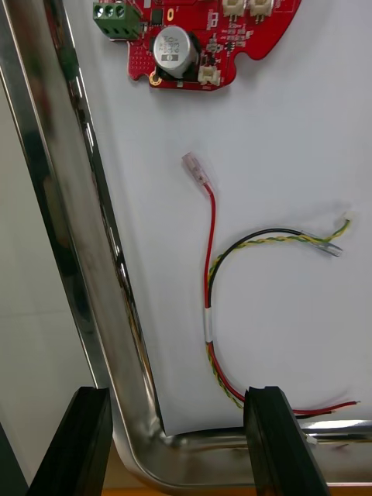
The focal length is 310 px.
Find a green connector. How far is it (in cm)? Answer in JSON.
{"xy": [116, 21], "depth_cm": 12.5}
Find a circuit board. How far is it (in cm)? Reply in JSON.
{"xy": [216, 33], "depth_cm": 12.6}
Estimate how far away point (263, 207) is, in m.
0.16
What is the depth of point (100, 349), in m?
0.16
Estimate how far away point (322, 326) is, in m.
0.17
